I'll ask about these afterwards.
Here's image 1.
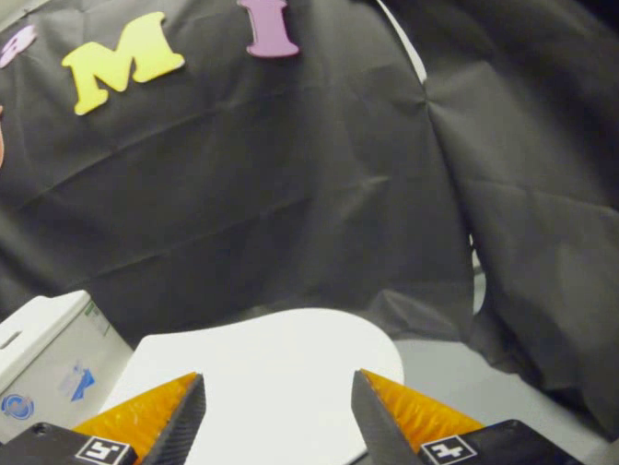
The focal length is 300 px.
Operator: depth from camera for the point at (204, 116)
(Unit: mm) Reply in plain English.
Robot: The point at (204, 116) appears at a camera distance of 790mm.
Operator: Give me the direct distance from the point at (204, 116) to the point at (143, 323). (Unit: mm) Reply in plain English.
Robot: The actual distance between the point at (204, 116) and the point at (143, 323) is close to 899mm.
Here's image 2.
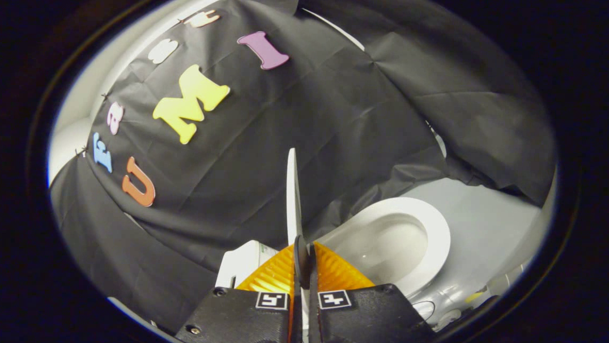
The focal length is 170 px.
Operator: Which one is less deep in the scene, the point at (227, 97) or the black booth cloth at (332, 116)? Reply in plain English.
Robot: Comparing the point at (227, 97) and the black booth cloth at (332, 116), the smaller distance from the camera belongs to the point at (227, 97).
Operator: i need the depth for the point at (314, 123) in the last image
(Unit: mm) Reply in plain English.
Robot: Along the camera's viewing axis, the point at (314, 123) in the last image is 888mm out.
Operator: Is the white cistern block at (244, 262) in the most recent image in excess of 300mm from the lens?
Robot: yep
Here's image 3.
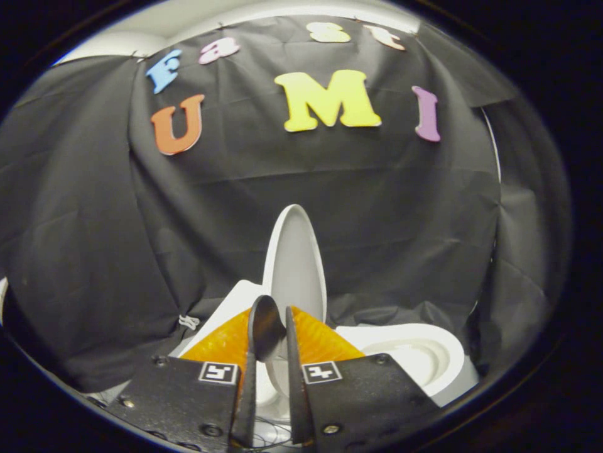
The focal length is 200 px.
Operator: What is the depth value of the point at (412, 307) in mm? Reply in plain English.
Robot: From the viewpoint of this photo, the point at (412, 307) is 998mm away.
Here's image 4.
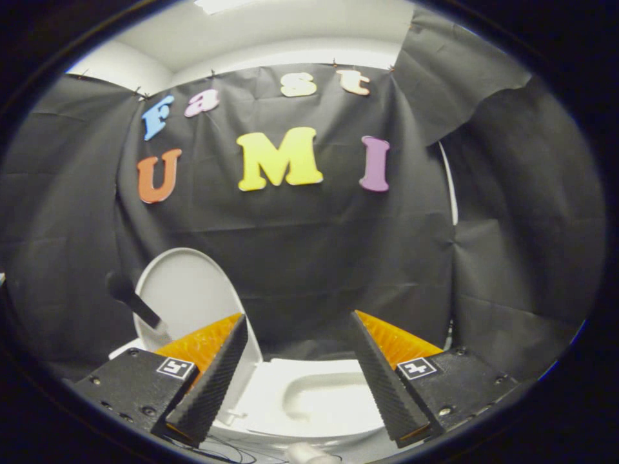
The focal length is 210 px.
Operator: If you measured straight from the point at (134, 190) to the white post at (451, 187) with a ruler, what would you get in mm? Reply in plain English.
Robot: From the point at (134, 190) to the white post at (451, 187) it is 1704mm.
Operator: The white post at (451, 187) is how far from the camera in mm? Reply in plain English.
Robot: The image puts the white post at (451, 187) at a depth of 777mm.
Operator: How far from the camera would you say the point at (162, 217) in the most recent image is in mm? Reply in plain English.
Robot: The camera sees the point at (162, 217) in the most recent image at a depth of 928mm.
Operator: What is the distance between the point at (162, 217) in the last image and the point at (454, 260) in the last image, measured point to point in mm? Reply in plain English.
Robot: The 3D distance between the point at (162, 217) in the last image and the point at (454, 260) in the last image comes to 1547mm.
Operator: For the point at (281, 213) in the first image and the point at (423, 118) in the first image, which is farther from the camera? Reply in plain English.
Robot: Seen from the camera, of the point at (281, 213) in the first image and the point at (423, 118) in the first image the further one is the point at (281, 213) in the first image.
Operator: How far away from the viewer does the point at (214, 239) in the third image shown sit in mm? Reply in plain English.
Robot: The image puts the point at (214, 239) in the third image shown at a depth of 988mm.
